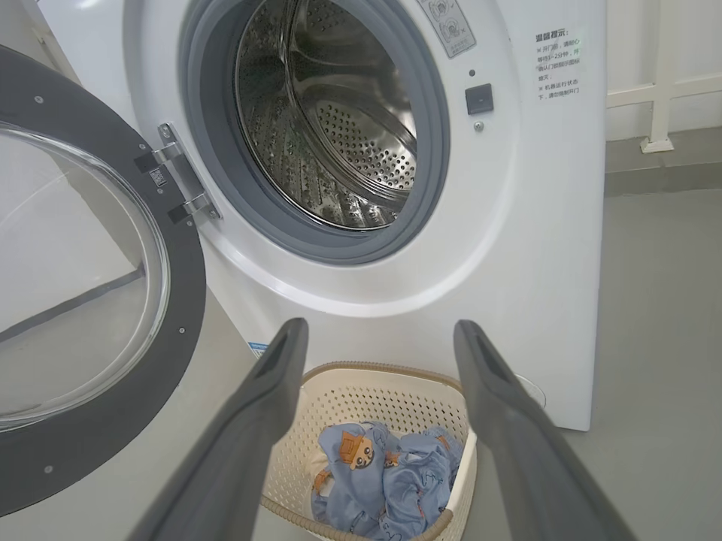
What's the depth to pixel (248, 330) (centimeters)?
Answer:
70.1 cm
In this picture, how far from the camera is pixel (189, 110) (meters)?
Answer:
0.487 m
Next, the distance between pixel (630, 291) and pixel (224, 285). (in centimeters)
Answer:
77.5 cm
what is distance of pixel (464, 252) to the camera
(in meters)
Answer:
0.429 m
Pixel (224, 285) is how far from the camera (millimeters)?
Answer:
647 mm
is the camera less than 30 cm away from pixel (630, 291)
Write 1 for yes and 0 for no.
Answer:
0
